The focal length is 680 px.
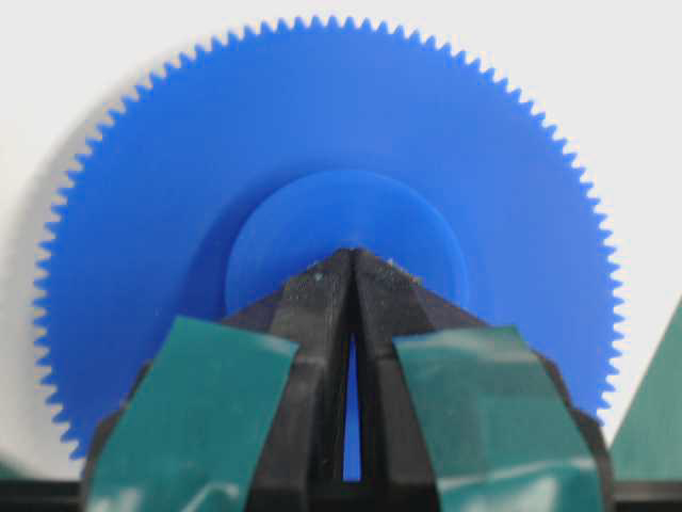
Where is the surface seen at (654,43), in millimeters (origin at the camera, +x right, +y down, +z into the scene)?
(77, -49, 160)

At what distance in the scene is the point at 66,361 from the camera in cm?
15.4

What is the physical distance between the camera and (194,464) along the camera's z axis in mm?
65

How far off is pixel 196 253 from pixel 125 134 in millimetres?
32

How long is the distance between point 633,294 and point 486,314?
34 mm

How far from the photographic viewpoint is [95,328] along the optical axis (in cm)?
15.5

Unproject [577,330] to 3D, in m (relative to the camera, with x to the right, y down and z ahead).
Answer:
(0.059, 0.019, 0.162)

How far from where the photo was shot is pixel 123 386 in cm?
15.5

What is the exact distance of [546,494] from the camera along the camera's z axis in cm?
6.2

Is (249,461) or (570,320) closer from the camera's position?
(249,461)

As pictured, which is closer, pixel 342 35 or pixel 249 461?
pixel 249 461

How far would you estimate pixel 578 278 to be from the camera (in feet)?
0.53

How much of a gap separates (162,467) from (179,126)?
10.6cm

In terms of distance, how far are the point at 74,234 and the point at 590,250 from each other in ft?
0.40

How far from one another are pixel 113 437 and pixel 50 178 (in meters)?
0.09

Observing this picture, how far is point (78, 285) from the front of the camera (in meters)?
0.15

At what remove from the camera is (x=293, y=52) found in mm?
158

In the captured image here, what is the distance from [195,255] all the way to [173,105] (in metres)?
0.04

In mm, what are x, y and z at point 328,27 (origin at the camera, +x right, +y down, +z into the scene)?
(0, -53, 159)

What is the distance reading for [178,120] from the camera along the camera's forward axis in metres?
0.16

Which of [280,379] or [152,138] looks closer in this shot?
[280,379]
